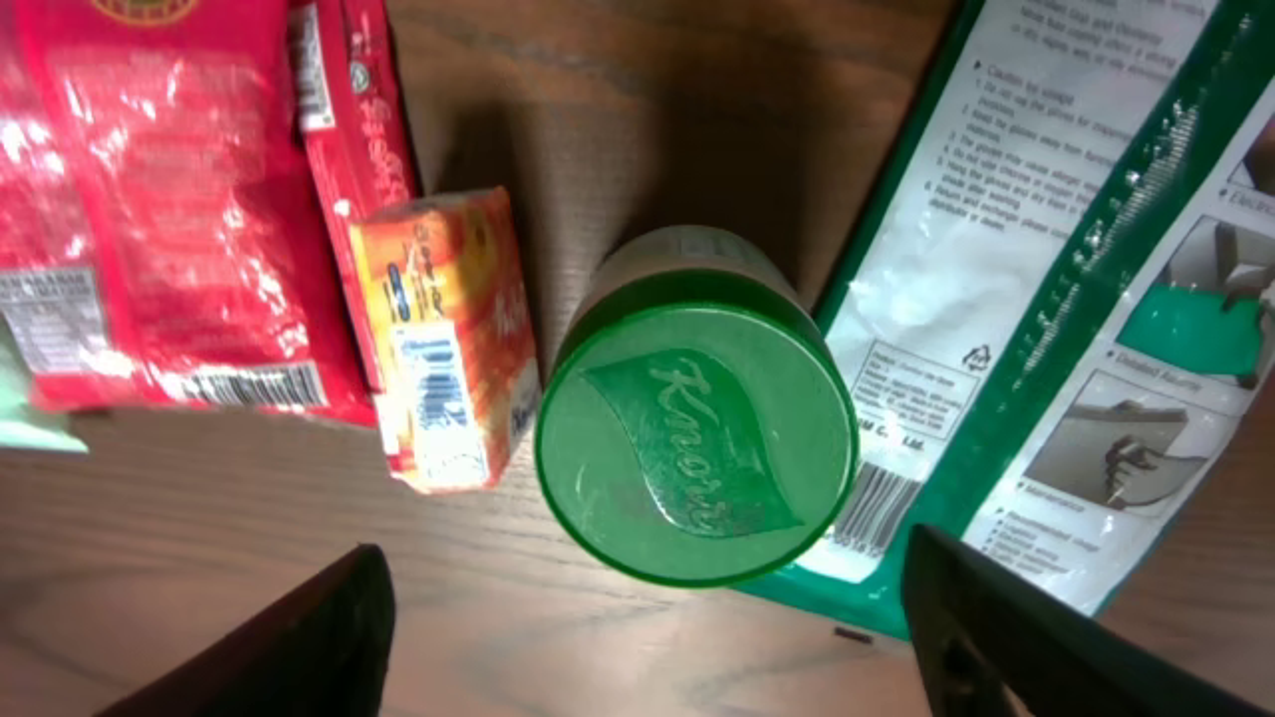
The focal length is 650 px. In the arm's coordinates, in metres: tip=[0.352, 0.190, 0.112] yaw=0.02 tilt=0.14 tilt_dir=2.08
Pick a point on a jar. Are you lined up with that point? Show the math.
Jar: at (698, 459)
Spot straight below the gripper: (639, 507)
Gap right in the image ≈ 0.010 m
Gap up in the image ≈ 0.010 m
Image right, in the arm's axes = (cos(yaw), sin(yaw)) = (cos(0.02), sin(0.02)) = (1.000, 0.020)
Image up, in the arm's axes = (-sin(yaw), cos(yaw)) = (-0.020, 1.000)
Move = gap right * image right + gap up * image up = 0.010 * (1.000, 0.020) + 0.010 * (-0.020, 1.000) = (0.010, 0.010) m
New position = tip + move = (0.352, 0.190) + (0.010, 0.010) = (0.362, 0.200) m
Length of the move = sqrt(0.010^2 + 0.010^2) = 0.014 m
Lined up (within 0.02 m)? 0.014 < 0.02, so yes
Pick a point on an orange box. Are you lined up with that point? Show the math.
Orange box: at (455, 339)
Spot straight below the gripper: (639, 507)
Gap right in the image ≈ -0.048 m
Gap up in the image ≈ 0.017 m
Image right, in the arm's axes = (cos(yaw), sin(yaw)) = (cos(0.02), sin(0.02)) = (1.000, 0.020)
Image up, in the arm's axes = (-sin(yaw), cos(yaw)) = (-0.020, 1.000)
Move = gap right * image right + gap up * image up = -0.048 * (1.000, 0.020) + 0.017 * (-0.020, 1.000) = (-0.048, 0.016) m
New position = tip + move = (0.352, 0.190) + (-0.048, 0.016) = (0.304, 0.206) m
Length of the move = sqrt((-0.048)^2 + 0.016^2) = 0.051 m
Lined up (within 0.02 m)? 0.051 >= 0.02, so no
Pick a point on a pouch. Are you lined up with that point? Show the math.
Pouch: at (1036, 339)
Spot straight below the gripper: (639, 507)
Gap right in the image ≈ 0.111 m
Gap up in the image ≈ 0.010 m
Image right, in the arm's axes = (cos(yaw), sin(yaw)) = (cos(0.02), sin(0.02)) = (1.000, 0.020)
Image up, in the arm's axes = (-sin(yaw), cos(yaw)) = (-0.020, 1.000)
Move = gap right * image right + gap up * image up = 0.111 * (1.000, 0.020) + 0.010 * (-0.020, 1.000) = (0.111, 0.012) m
New position = tip + move = (0.352, 0.190) + (0.111, 0.012) = (0.463, 0.202) m
Length of the move = sqrt(0.111^2 + 0.012^2) = 0.112 m
Lined up (within 0.02 m)? 0.112 >= 0.02, so no
